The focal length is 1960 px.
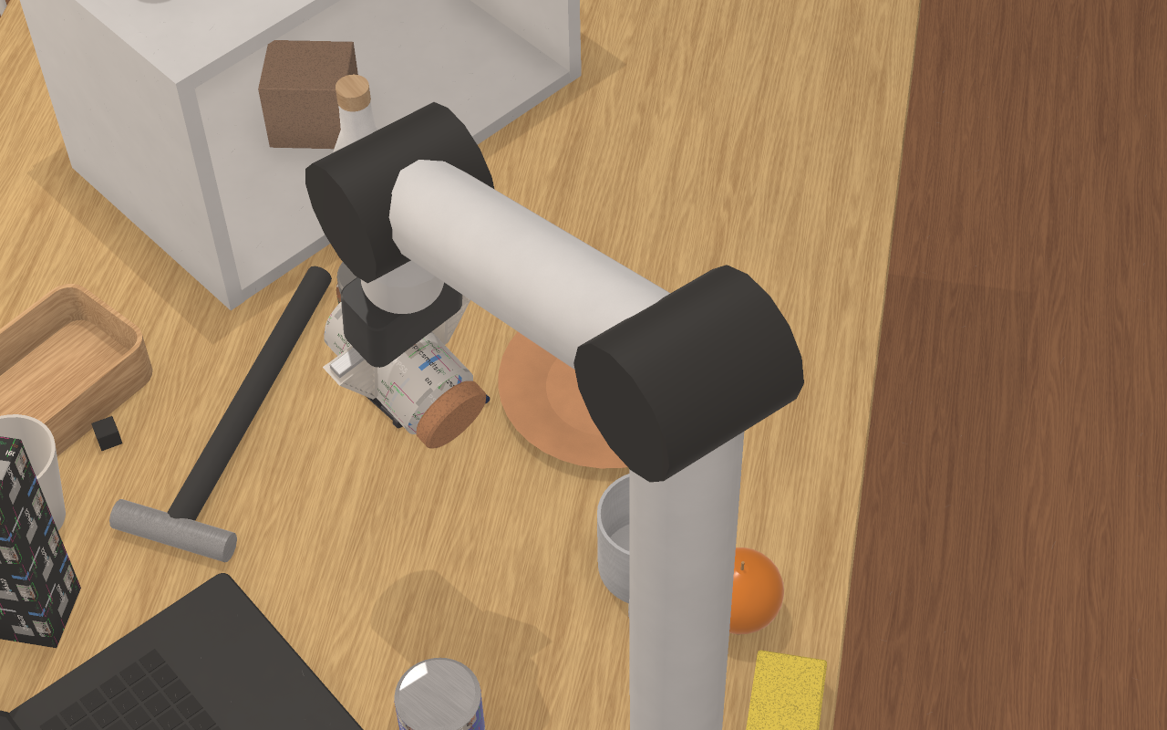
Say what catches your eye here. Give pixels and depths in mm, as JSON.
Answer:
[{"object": "cube", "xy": [107, 433], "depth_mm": 1777}, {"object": "bin", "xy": [70, 362], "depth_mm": 1851}]

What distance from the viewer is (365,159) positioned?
1.23 metres

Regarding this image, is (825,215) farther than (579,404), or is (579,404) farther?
(825,215)

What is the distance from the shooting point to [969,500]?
2648 millimetres

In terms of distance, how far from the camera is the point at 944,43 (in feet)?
10.53

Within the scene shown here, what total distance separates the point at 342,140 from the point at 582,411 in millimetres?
331

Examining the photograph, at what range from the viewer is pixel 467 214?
1.18 metres

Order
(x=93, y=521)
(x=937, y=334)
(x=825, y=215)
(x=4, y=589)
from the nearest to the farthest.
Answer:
(x=4, y=589)
(x=93, y=521)
(x=825, y=215)
(x=937, y=334)

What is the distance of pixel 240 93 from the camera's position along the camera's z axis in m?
2.06

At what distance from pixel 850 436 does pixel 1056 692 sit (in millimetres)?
838

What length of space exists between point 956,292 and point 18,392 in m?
1.51

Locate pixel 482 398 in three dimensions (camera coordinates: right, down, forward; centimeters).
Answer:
(-7.6, 2.5, 148.3)

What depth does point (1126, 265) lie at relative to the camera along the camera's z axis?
2.90 m

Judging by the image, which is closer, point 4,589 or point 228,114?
point 4,589

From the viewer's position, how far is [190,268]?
191.3 cm

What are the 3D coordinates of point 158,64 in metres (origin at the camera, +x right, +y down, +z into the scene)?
(-0.363, -0.256, 1.674)

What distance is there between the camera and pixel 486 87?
205.6cm

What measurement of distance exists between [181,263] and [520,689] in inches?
22.87
